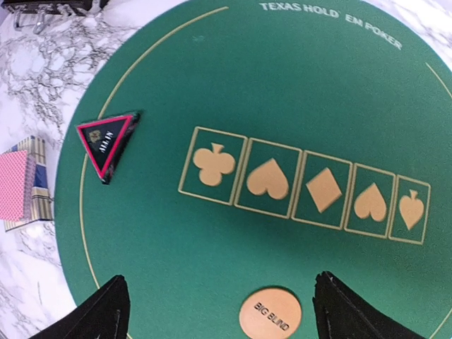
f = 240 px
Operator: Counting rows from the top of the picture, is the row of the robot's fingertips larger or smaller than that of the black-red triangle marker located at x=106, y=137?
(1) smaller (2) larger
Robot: (2)
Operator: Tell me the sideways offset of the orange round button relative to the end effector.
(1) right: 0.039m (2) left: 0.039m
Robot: (1)
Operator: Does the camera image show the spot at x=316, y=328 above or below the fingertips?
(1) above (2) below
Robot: (2)
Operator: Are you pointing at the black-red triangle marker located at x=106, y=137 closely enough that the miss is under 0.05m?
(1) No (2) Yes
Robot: (1)
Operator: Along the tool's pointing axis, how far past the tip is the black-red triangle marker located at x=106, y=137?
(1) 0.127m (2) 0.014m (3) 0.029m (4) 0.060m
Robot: (1)
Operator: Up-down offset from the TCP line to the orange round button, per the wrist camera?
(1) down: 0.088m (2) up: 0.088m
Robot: (1)
